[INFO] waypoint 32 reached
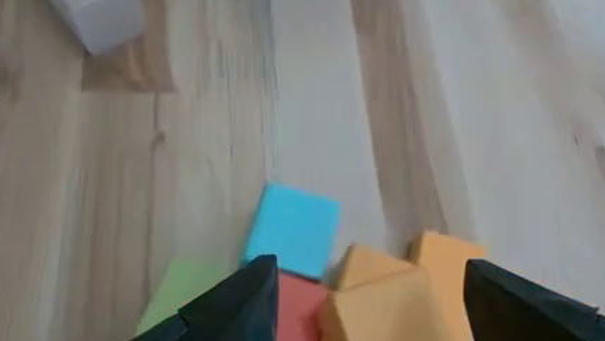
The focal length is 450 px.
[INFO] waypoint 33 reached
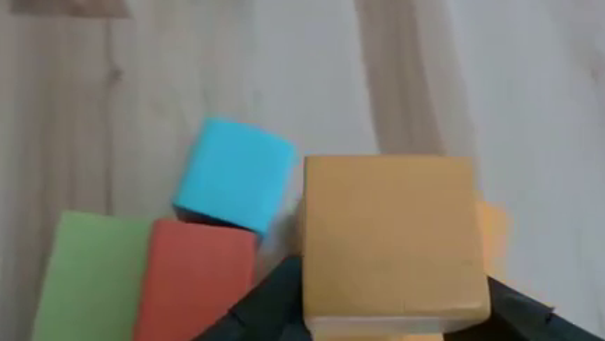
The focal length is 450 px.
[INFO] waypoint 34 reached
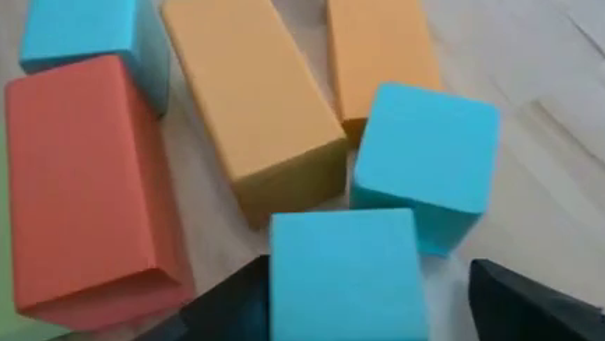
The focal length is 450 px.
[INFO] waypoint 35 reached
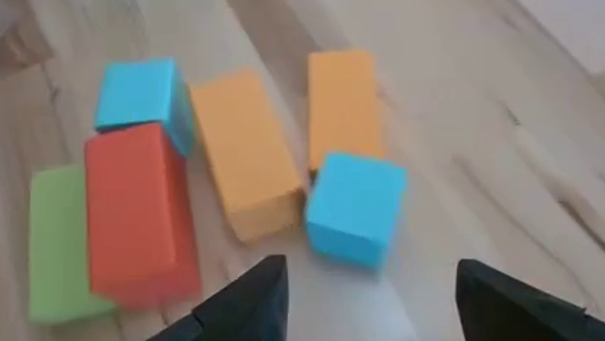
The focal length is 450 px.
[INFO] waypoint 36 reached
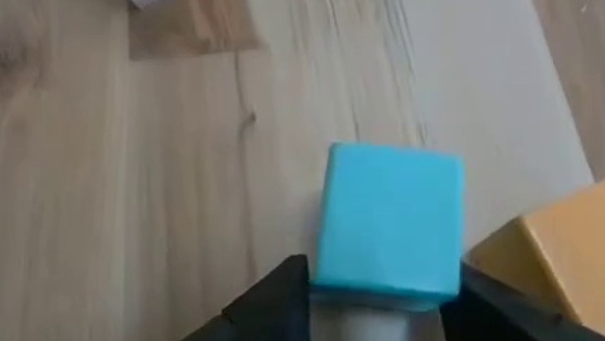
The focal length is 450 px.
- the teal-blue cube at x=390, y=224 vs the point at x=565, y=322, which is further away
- The teal-blue cube at x=390, y=224
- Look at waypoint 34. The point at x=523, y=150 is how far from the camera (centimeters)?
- 13.2 centimeters
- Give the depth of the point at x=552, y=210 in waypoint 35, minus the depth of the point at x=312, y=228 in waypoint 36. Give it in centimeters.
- 5.3 centimeters
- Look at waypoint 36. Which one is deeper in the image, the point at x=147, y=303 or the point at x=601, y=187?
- The point at x=147, y=303
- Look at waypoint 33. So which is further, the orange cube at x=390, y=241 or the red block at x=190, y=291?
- The red block
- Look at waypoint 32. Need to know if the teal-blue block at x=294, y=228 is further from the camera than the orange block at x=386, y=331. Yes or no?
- Yes
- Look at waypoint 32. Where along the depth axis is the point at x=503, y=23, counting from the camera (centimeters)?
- 26.5 centimeters
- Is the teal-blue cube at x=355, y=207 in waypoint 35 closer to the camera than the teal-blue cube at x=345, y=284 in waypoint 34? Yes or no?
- No
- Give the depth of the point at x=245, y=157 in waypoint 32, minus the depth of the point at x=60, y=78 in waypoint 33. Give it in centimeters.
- 3.5 centimeters
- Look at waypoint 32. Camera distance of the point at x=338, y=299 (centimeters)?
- 12.1 centimeters
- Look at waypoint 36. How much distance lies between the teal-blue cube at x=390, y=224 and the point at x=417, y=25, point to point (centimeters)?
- 8.2 centimeters
